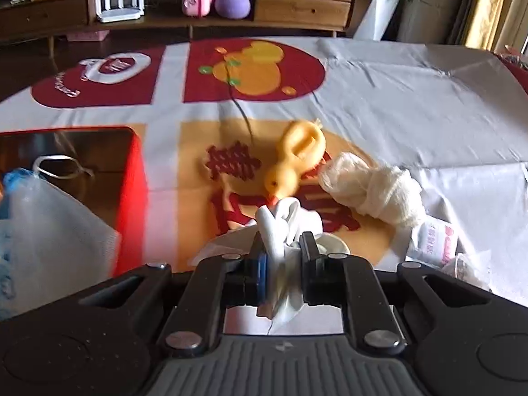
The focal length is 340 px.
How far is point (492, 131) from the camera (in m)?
0.470
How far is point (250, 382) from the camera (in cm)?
4.9
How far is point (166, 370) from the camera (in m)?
0.050
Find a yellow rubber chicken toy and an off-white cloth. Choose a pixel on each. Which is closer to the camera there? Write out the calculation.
Yellow rubber chicken toy: at (302, 144), depth ≈ 32.9 cm
Off-white cloth: at (385, 193), depth ≈ 27.4 cm
Depths: 27.4 < 32.9
Answer: off-white cloth
